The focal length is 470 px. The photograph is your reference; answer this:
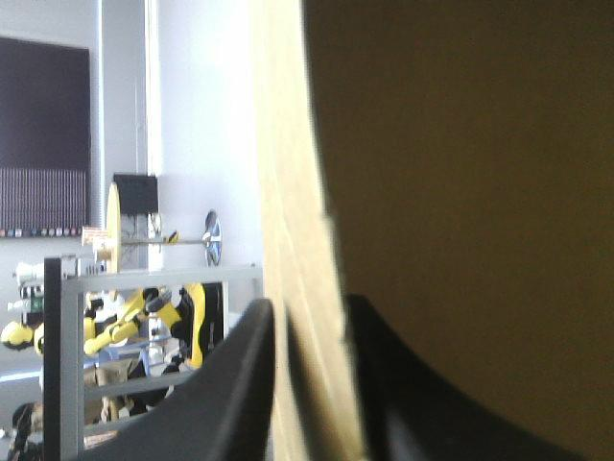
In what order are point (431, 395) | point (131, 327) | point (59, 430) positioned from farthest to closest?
point (131, 327) > point (59, 430) > point (431, 395)

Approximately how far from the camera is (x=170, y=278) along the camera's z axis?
1.933 meters

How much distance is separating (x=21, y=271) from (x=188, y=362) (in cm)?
146.8

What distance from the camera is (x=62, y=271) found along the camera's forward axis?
154.6cm

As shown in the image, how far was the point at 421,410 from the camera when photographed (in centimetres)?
7.0

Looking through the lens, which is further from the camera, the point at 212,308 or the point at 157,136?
the point at 157,136

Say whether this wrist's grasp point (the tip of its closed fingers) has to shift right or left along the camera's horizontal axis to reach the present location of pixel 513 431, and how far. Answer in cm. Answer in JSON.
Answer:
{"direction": "right", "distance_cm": 2.6}

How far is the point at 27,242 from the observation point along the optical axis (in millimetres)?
4357

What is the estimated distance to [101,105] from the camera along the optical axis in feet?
15.558

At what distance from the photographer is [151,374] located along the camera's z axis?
3.499 metres

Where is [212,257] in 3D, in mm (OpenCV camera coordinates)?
(-677, 381, 3544)

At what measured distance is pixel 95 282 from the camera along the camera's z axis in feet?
5.286

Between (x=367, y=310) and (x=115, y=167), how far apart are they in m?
5.044

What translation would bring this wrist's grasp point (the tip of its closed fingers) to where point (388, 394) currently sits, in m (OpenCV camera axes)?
(0.012, -0.002, -0.045)

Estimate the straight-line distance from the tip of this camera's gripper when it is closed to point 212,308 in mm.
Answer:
3369

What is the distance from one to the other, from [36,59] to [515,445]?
5306 mm

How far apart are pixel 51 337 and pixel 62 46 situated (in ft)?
13.032

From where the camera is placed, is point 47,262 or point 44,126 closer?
point 47,262

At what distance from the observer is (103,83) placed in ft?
15.619

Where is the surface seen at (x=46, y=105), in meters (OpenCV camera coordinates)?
(-2.424, -0.963, 4.531)

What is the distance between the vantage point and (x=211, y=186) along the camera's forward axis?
3556 millimetres

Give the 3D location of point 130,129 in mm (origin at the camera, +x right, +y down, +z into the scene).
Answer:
(-1750, -791, 4849)

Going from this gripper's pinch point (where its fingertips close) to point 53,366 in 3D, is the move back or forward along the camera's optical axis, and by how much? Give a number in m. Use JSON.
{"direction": "forward", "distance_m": 1.381}

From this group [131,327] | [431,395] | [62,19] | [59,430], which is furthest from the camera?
[62,19]

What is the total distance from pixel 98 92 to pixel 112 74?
0.240 metres

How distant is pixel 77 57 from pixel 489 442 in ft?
17.457

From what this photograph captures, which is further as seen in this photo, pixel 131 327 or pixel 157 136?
pixel 157 136
